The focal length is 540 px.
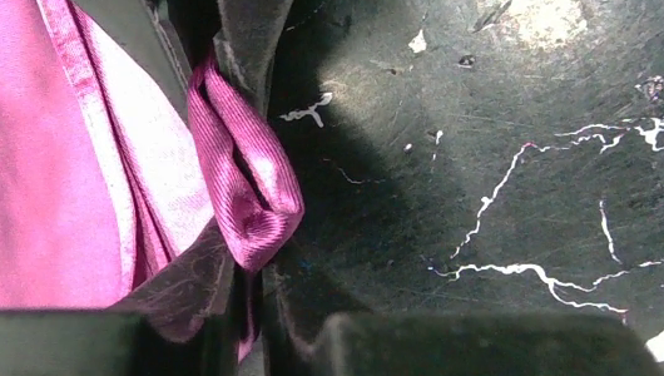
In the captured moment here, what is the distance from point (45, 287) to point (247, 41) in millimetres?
118

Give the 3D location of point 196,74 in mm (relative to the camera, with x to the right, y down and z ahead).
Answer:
(-28, -24, 109)

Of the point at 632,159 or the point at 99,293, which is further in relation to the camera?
the point at 99,293

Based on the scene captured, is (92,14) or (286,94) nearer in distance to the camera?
(92,14)

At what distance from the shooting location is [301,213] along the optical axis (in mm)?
106

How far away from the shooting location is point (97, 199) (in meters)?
0.162

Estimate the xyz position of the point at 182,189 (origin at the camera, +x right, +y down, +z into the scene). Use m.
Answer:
(-0.045, 0.001, 0.157)

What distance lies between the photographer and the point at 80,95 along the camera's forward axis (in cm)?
15.5

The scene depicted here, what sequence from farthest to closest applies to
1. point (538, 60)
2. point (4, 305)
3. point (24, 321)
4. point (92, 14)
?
point (4, 305)
point (538, 60)
point (92, 14)
point (24, 321)

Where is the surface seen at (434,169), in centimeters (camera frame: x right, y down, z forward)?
(2.7, -0.5, 15.2)

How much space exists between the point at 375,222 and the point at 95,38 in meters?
0.097

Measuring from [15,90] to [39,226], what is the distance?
4.3 cm

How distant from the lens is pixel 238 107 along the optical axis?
0.350 feet

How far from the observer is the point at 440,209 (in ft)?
0.505

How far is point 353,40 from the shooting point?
0.149 meters

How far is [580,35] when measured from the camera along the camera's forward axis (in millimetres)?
141

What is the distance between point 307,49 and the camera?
0.151 m

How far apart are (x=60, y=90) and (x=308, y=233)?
0.087 meters

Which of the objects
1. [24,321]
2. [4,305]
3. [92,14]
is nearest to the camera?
[24,321]

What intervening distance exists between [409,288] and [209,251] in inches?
2.78

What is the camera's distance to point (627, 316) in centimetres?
15.2

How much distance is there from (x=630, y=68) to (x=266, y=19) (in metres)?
0.097

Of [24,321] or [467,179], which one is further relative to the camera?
[467,179]
